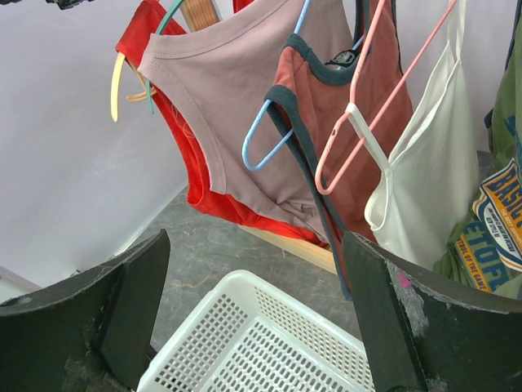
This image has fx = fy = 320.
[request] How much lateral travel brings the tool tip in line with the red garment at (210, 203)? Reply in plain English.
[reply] It comes to 0.079 m to the left.
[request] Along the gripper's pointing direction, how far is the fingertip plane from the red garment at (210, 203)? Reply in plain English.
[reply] The red garment at (210, 203) is 0.261 m ahead.
